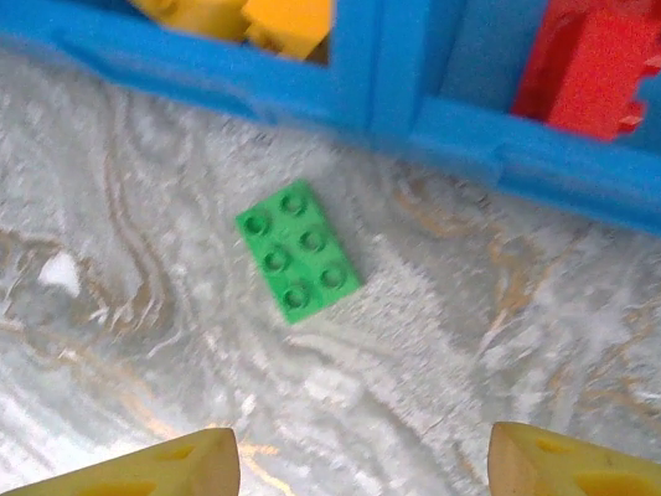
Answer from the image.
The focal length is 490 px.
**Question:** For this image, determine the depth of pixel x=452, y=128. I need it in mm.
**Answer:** I'd say 142 mm.

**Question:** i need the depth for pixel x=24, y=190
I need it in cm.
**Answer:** 23.2 cm.

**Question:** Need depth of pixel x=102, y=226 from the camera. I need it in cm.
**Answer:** About 22.4 cm.

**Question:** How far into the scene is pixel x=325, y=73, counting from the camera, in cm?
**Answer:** 15.0 cm from the camera.

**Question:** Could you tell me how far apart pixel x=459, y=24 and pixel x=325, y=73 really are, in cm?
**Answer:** Best guess: 7.7 cm.

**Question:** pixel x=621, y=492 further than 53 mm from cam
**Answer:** yes

